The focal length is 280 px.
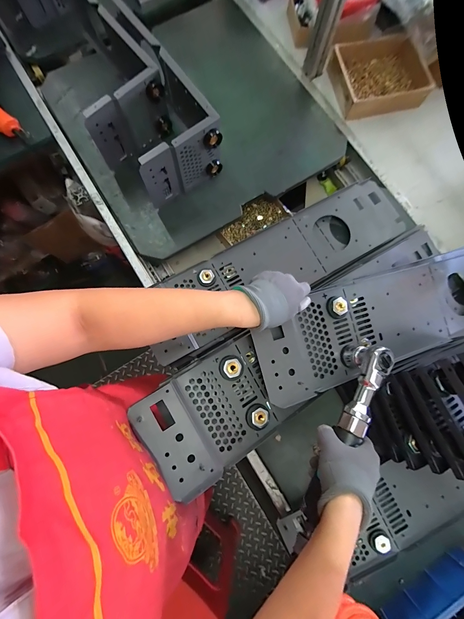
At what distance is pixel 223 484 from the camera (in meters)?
1.23

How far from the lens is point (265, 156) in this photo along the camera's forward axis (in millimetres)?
719

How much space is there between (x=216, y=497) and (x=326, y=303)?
44.55 inches

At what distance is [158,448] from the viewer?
386 millimetres

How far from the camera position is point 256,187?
67.2 centimetres

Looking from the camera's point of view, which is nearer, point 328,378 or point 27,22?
point 328,378

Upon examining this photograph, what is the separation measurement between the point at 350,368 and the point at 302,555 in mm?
266

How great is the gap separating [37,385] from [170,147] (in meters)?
0.47

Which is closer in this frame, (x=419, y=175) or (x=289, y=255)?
(x=289, y=255)

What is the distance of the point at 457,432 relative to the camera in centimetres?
38.7

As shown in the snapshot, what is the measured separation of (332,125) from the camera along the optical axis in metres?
0.73

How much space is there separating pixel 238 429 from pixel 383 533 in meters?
0.37

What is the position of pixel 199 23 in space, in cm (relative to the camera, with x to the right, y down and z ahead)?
(-9.3, -82.2, 80.9)

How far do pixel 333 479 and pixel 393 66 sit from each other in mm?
992

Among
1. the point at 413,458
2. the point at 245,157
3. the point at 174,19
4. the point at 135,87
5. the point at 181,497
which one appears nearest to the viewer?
the point at 181,497

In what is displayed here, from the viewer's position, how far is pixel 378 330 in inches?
19.74

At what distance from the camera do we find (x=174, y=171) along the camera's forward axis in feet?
1.93

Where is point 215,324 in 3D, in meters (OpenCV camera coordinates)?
(-0.021, 0.019, 0.357)

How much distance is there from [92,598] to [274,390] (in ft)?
0.95

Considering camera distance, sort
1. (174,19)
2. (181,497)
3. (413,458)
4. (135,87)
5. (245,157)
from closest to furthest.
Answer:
1. (181,497)
2. (413,458)
3. (135,87)
4. (245,157)
5. (174,19)

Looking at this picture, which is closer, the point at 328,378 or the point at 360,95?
the point at 328,378

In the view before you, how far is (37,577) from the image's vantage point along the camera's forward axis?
0.543 ft

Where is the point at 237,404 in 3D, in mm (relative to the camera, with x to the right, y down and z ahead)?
(8, 148, 439)
